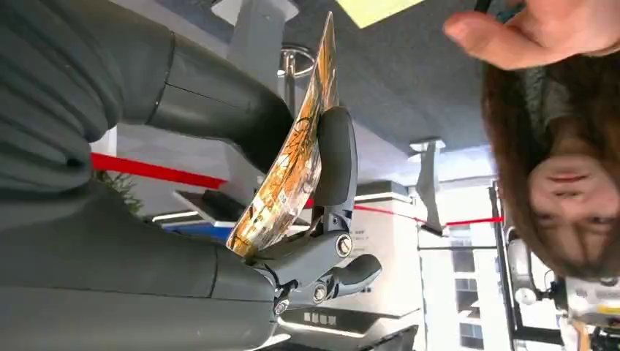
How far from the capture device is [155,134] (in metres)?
3.31
